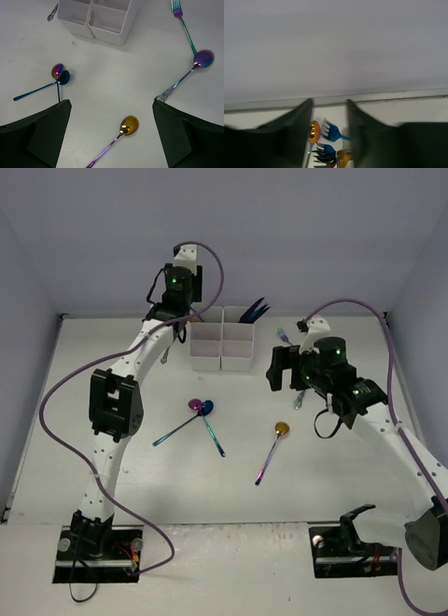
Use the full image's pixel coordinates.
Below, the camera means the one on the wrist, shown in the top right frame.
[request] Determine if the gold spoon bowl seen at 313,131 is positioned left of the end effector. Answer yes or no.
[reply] Yes.
